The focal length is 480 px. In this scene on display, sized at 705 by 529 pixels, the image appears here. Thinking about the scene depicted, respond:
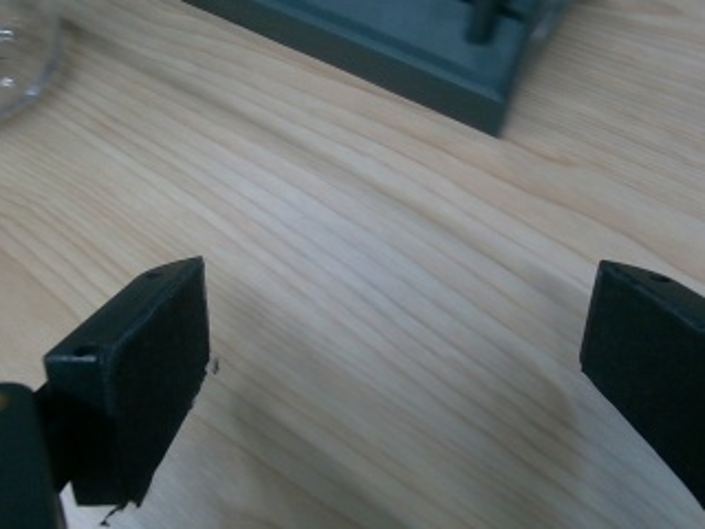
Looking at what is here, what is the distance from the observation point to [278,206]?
14.0cm

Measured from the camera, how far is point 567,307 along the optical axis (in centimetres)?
12.1

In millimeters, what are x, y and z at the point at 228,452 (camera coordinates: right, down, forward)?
(-27, 41, 105)

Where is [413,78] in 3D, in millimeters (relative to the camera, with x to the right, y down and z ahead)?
(19, -60, 153)

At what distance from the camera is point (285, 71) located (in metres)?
0.169

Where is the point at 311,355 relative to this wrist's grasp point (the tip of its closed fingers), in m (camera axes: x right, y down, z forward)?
(-0.018, 0.016, 0.004)

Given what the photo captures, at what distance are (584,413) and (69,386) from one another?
0.334 feet

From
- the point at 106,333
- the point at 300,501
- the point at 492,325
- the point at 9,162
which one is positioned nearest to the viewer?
the point at 106,333

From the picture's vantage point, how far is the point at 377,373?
11.4 cm

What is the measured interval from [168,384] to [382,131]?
10.7 cm

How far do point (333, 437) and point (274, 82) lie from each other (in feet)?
0.395

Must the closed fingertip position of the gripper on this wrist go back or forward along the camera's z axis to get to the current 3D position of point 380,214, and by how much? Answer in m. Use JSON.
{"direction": "forward", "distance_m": 0.025}

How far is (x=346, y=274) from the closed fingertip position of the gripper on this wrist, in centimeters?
1.8

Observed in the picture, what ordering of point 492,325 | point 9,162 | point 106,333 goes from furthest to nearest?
point 9,162 > point 492,325 > point 106,333

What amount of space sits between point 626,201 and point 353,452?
0.338ft

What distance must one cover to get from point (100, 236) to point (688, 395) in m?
0.139

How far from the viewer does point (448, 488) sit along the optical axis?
0.102 m

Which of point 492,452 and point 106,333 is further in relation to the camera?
point 492,452

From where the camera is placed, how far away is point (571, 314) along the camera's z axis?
0.121 m

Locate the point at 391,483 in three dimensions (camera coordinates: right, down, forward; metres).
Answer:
(0.008, 0.047, 0.102)

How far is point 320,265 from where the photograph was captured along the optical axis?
0.425ft

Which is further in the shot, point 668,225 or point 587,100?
point 587,100

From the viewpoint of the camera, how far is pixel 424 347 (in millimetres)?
117

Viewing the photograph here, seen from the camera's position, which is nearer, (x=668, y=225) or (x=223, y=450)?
(x=223, y=450)

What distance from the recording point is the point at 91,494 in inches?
2.53

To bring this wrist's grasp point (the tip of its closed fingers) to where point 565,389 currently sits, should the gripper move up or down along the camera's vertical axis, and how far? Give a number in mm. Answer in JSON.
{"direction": "down", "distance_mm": 22}

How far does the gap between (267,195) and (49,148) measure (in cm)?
7.5
